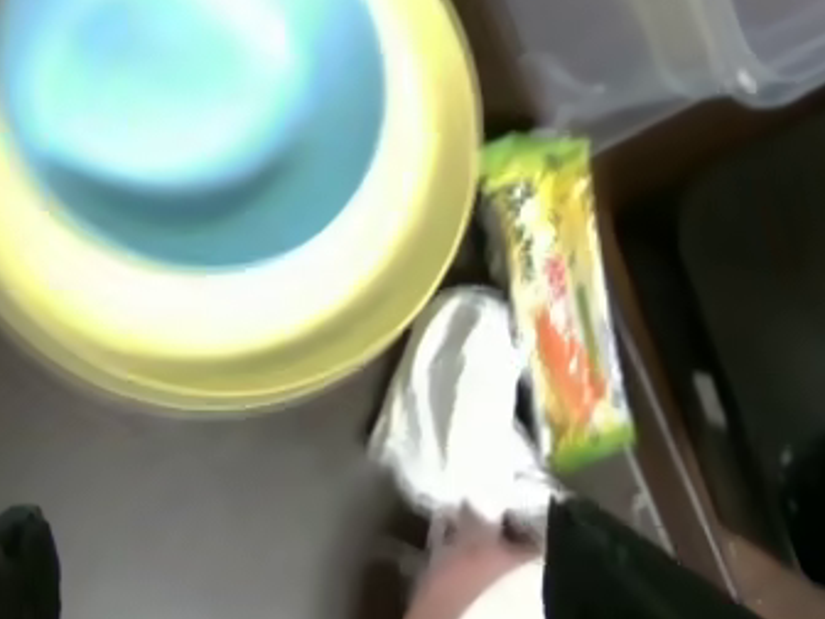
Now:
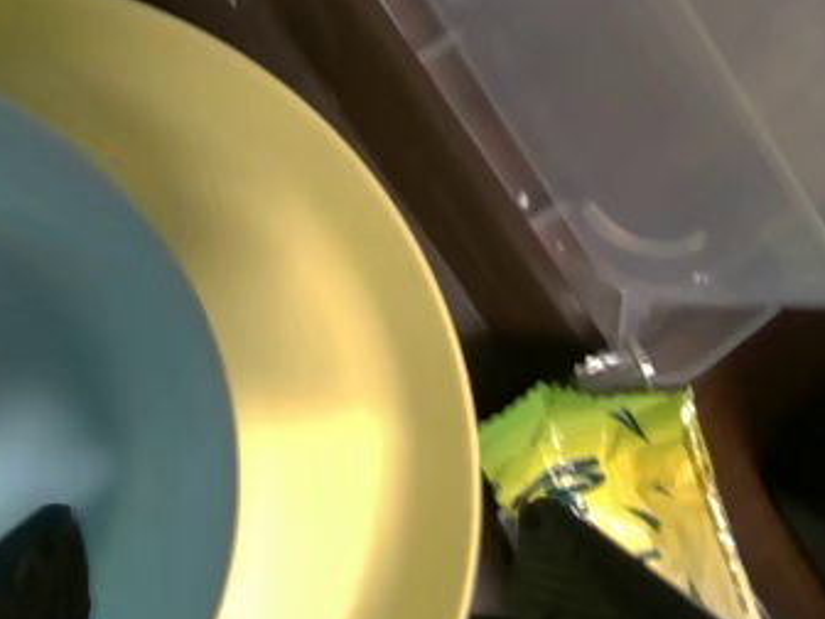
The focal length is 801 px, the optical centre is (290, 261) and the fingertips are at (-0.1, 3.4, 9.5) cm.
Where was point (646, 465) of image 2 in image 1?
[558, 186]
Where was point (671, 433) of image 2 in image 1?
[573, 167]
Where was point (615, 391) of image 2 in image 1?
[550, 141]
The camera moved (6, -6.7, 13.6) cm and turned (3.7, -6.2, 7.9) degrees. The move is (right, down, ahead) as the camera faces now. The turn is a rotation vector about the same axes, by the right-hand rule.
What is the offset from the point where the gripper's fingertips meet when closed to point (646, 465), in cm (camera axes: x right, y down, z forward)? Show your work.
Same point in image 1: (558, 186)
Lens distortion: small
Corrected for the turn = (558, 186) rotated by (-3.7, 6.2, -7.9) degrees = (646, 192)
Parallax in y = 192 − 465 = -273 px
Pixels from centre = 192 − 261 = -69 px
Depth = (focal length × move down − pixels from centre × move ahead) / parallax = (801 × (-6.7) − (-69) × 13.6) / (-273) = (-5366.7 − (-938.4)) / (-273) = -4428.3 / (-273) = 16.2 cm
Right of the camera = (x − centre x) × depth / focal length = (646 − 290) × 16.2 / 801 = 7.2 cm
Down from the camera = (y − centre y) × depth / focal length = (465 − 261) × 16.2 / 801 = 4.1 cm
From the fingertips = (right, down, depth) − fingertips = (7.2, 4.1, 16.2) − (-0.1, 3.4, 9.5) = (7.3, 0.7, 6.7) cm
Between the fingers? no
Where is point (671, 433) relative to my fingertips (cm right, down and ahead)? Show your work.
Same point in image 1: (573, 167)
Lens distortion: small
Corrected for the turn = (573, 167) rotated by (-3.7, 6.2, -7.9) degrees = (659, 171)
Parallax in y = 171 − 433 = -262 px
Pixels from centre = 171 − 261 = -90 px
Depth = (focal length × move down − pixels from centre × move ahead) / parallax = (801 × (-6.7) − (-90) × 13.6) / (-262) = (-5366.7 − (-1224)) / (-262) = -4142.7 / (-262) = 15.8 cm
Right of the camera = (x − centre x) × depth / focal length = (671 − 290) × 15.8 / 801 = 7.5 cm
Down from the camera = (y − centre y) × depth / focal length = (433 − 261) × 15.8 / 801 = 3.4 cm
From the fingertips = (right, down, depth) − fingertips = (7.5, 3.4, 15.8) − (-0.1, 3.4, 9.5) = (7.6, 0.0, 6.3) cm
Between the fingers? no
